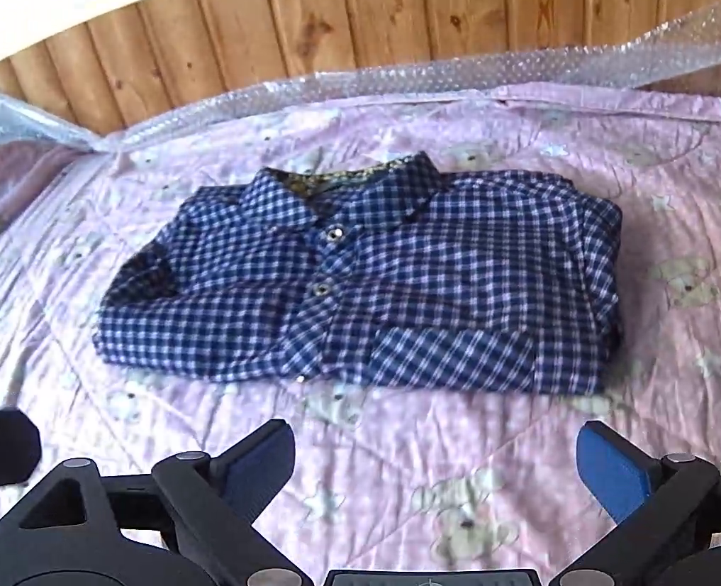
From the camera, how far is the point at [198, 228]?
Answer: approx. 49.7 centimeters
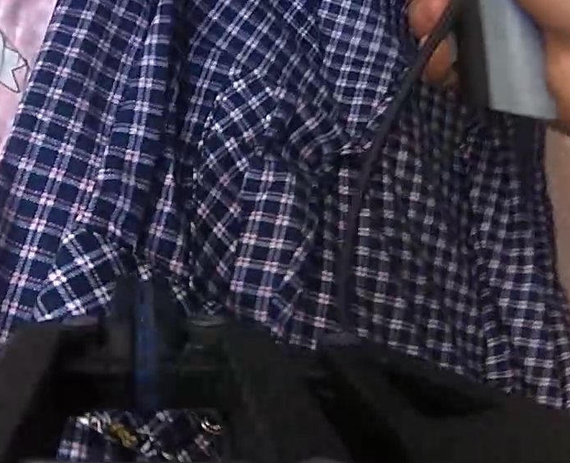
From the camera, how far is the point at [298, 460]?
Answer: approx. 6.8 centimeters
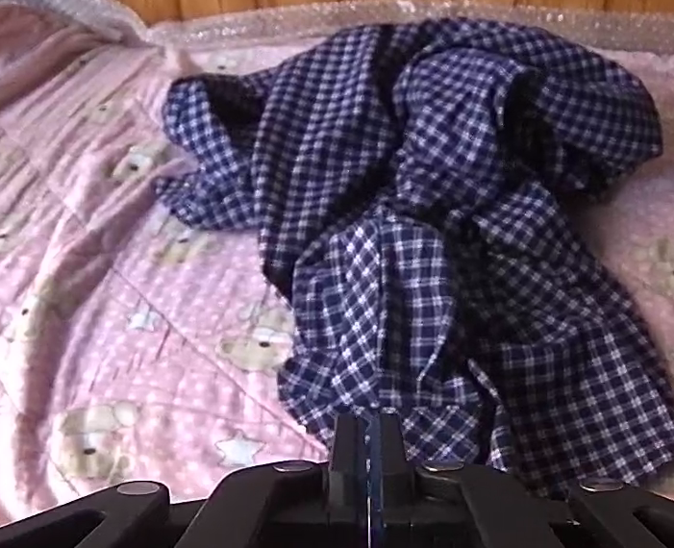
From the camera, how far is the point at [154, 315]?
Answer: approx. 46.7 centimeters
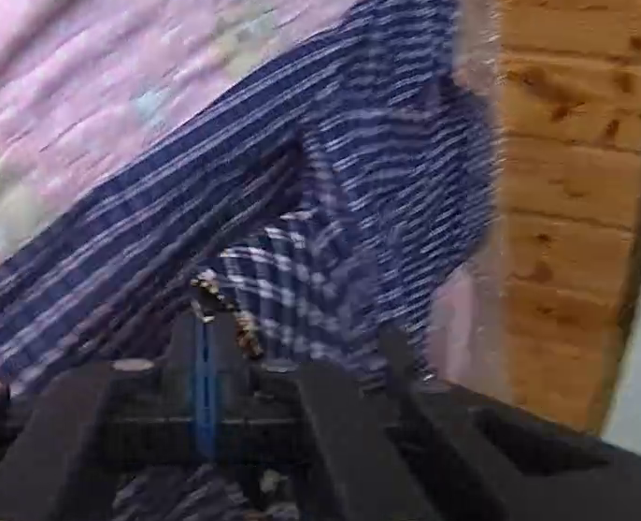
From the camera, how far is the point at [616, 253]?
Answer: approx. 63.1 centimeters
